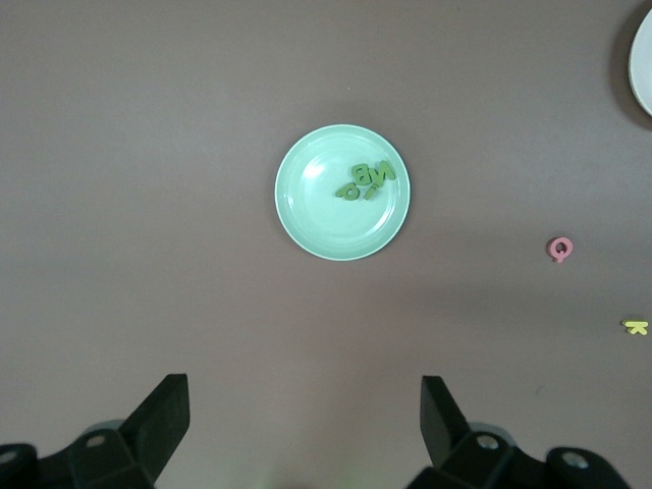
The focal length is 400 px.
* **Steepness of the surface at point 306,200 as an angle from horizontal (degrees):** 8°
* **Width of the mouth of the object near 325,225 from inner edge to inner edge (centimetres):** 18.6 cm
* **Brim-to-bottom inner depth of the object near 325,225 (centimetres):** 1.8 cm
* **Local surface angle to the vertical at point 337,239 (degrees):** 71°
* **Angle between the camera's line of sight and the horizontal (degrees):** 81°
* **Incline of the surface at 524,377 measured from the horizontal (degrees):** 0°
